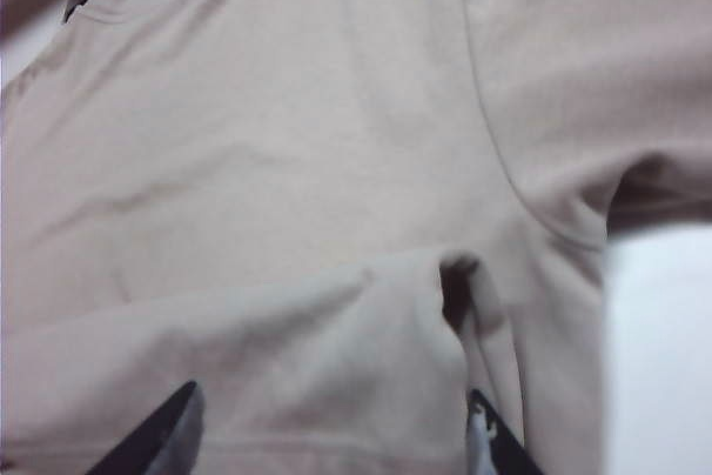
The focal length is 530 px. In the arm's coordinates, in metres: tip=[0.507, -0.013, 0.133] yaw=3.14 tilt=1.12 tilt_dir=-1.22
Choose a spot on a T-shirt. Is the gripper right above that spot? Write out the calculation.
T-shirt: pixel (294, 145)
Going straight down, the gripper lands at: (446, 413)
Offset right in the picture ≈ -0.101 m
Offset up in the picture ≈ 0.124 m
Picture right, in the arm's axes = (cos(yaw), sin(yaw)) = (cos(3.14), sin(3.14)) = (-1.000, 0.002)
Picture up, in the arm's axes = (-sin(yaw), cos(yaw)) = (-0.002, -1.000)
Move = offset right · picture right + offset up · picture up = -0.101 · (-1.000, 0.002) + 0.124 · (-0.002, -1.000) = (0.101, -0.124) m
Target = tip + move = (0.507, -0.013) + (0.101, -0.124) = (0.608, -0.137) m
Distance to move = √(0.101² + (-0.124)²) = 0.160 m
Lined up (within 0.02 m)? 0.160 ≥ 0.02, so no
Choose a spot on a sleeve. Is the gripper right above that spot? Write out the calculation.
Sleeve: pixel (635, 87)
Going straight down, the gripper lands at: (446, 413)
Offset right in the picture ≈ 0.048 m
Offset up in the picture ≈ 0.101 m
Picture right, in the arm's axes = (cos(yaw), sin(yaw)) = (cos(3.14), sin(3.14)) = (-1.000, 0.002)
Picture up, in the arm's axes = (-sin(yaw), cos(yaw)) = (-0.002, -1.000)
Move = offset right · picture right + offset up · picture up = 0.048 · (-1.000, 0.002) + 0.101 · (-0.002, -1.000) = (-0.048, -0.101) m
Target = tip + move = (0.507, -0.013) + (-0.048, -0.101) = (0.459, -0.114) m
Distance to move = √((-0.048)² + (-0.101)²) = 0.112 m
Lined up (within 0.02 m)? 0.112 ≥ 0.02, so no
